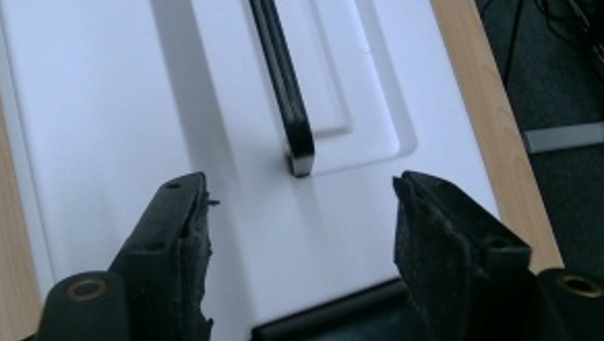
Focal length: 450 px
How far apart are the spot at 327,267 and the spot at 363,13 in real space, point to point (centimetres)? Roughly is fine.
11 centimetres

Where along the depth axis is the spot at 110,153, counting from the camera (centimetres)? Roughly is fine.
14 centimetres

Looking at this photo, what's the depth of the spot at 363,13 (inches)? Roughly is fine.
8 inches

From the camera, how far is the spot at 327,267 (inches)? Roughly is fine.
6 inches

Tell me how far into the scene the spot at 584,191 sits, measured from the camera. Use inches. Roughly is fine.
56 inches

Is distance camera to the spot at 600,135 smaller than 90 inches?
yes

